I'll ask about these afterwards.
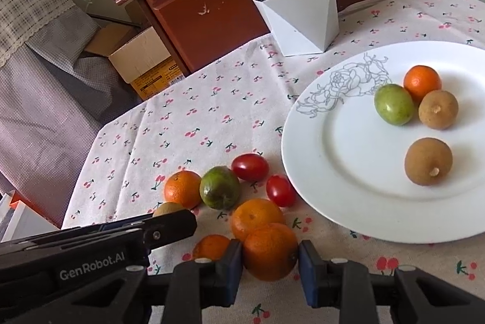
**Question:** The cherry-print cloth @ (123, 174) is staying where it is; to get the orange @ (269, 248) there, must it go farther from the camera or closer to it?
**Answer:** Farther.

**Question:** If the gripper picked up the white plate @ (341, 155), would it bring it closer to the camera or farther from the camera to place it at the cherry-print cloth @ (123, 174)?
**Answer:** Farther.

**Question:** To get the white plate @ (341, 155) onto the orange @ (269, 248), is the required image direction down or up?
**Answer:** Down.

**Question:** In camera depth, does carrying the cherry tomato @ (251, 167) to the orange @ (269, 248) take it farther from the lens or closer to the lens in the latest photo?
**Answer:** Closer.

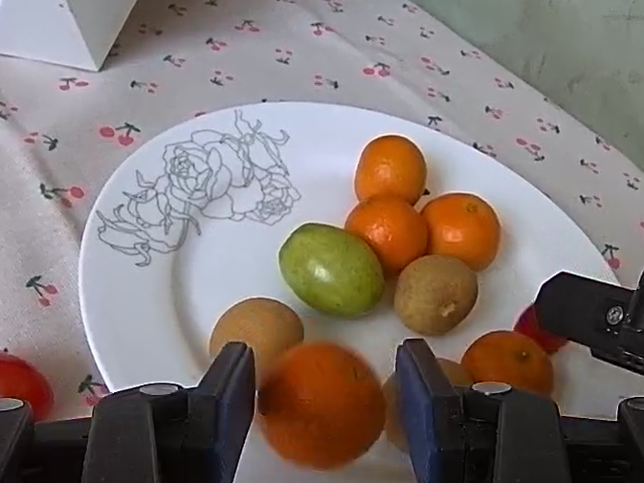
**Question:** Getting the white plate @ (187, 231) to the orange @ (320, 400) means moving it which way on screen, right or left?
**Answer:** Right.

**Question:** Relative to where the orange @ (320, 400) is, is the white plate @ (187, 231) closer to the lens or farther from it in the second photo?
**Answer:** Farther.

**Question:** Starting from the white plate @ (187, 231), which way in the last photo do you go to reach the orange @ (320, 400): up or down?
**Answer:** Down.

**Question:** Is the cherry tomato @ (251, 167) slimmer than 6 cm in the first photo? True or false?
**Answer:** True.

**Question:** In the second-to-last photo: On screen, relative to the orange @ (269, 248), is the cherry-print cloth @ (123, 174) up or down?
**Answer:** Up.

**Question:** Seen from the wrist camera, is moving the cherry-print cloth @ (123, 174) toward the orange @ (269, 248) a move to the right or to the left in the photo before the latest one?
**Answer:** Right.

